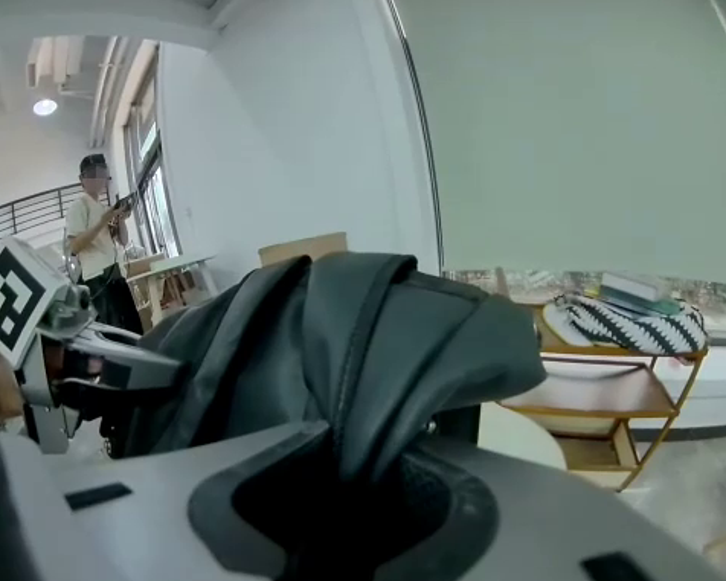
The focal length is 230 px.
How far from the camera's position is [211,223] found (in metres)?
1.64

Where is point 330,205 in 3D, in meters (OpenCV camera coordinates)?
(-0.153, -0.413, 1.074)

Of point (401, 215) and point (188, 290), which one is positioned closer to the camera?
point (401, 215)

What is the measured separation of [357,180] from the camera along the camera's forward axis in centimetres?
97.4

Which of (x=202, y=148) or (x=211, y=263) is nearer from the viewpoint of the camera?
(x=202, y=148)

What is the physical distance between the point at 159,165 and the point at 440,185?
13.430ft

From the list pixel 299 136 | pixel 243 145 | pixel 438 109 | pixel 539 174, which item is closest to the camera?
pixel 539 174

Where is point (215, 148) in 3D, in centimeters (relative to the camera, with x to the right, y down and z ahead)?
(-105.2, -107.2, 137.2)

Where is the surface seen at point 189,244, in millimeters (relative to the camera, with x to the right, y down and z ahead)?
(-1745, -500, 1969)

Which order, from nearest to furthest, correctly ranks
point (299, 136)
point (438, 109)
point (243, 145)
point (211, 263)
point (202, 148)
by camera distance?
point (438, 109), point (299, 136), point (243, 145), point (202, 148), point (211, 263)

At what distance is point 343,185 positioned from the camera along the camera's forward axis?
39.86 inches

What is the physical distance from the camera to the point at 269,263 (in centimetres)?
132.4

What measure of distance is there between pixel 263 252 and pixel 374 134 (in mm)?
895

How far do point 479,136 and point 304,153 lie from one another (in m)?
0.81

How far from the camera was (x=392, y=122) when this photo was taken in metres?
0.81

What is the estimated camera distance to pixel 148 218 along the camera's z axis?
3382mm

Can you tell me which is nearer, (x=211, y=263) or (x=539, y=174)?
(x=539, y=174)

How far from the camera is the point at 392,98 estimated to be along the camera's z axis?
2.541 ft

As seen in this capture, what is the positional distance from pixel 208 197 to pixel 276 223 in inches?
34.03

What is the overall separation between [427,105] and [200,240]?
6.670 ft

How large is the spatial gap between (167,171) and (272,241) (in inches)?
75.83

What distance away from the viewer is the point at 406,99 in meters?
0.79

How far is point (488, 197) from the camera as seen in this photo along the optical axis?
0.90m
